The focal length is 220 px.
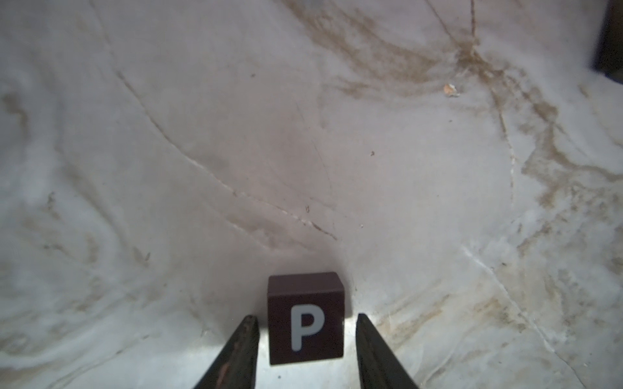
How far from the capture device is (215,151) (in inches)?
3.27

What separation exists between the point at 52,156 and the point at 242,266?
0.076 metres

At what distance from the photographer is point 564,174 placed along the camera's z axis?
103 millimetres

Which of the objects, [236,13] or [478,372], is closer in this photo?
[236,13]

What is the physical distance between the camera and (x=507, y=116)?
96 millimetres

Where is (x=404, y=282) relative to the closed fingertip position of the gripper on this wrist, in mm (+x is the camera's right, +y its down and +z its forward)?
(44, -15, 5)

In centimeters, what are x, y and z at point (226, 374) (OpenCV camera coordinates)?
(-2.4, 4.8, 6.4)

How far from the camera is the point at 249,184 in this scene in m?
0.086

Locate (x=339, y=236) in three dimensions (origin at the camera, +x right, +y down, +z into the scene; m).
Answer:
(0.014, 0.014, 0.094)

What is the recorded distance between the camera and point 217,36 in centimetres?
7.8

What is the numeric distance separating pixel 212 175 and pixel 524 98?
0.446 ft

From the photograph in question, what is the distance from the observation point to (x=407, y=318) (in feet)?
0.339

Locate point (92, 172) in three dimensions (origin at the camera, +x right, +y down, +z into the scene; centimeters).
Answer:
(-7.8, -1.0, 7.9)

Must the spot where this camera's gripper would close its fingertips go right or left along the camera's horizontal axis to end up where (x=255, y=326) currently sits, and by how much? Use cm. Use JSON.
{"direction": "left", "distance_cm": 2.1}

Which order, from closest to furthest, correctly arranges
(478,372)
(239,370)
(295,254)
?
(239,370) < (295,254) < (478,372)

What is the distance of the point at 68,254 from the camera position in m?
0.081

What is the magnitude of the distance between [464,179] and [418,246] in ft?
0.113

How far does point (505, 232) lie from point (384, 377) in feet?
0.295

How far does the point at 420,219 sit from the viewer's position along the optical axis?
97 mm

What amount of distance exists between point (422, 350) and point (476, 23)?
0.451 ft

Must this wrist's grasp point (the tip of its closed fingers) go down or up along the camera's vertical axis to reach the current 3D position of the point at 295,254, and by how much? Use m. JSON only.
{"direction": "up", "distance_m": 0.029}

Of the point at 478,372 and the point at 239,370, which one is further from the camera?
the point at 478,372

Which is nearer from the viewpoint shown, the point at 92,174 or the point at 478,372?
the point at 92,174

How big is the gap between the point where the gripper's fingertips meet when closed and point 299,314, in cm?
1.9

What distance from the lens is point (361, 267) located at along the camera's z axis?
97 millimetres

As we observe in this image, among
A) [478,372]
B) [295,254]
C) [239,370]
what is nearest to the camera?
[239,370]

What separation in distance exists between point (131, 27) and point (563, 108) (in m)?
0.177
